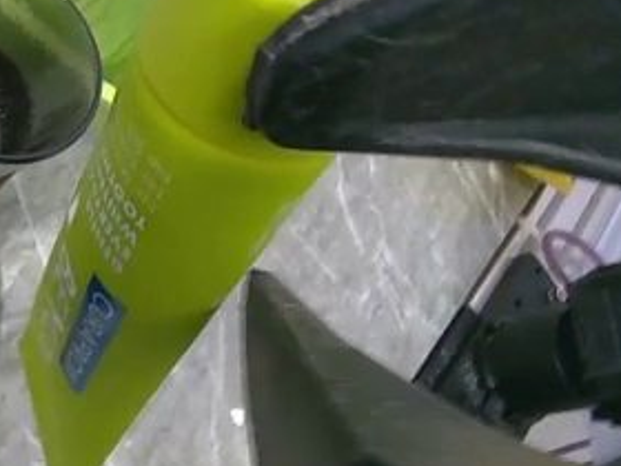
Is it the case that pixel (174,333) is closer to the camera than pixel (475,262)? Yes
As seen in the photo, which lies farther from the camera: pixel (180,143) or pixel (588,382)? pixel (588,382)
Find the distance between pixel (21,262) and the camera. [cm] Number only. 41.0
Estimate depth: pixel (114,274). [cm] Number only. 12.4
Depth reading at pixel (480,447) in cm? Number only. 8.0
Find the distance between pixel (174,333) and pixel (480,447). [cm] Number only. 6.4
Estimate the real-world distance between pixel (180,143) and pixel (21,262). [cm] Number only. 33.7
